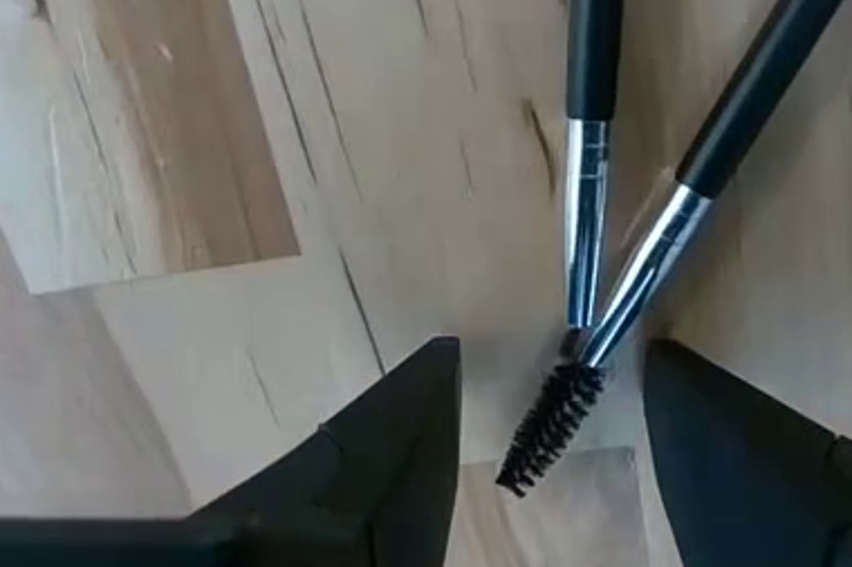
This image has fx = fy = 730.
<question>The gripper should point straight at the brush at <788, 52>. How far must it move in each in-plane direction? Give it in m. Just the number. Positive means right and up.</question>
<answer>[0.026, 0.048]</answer>
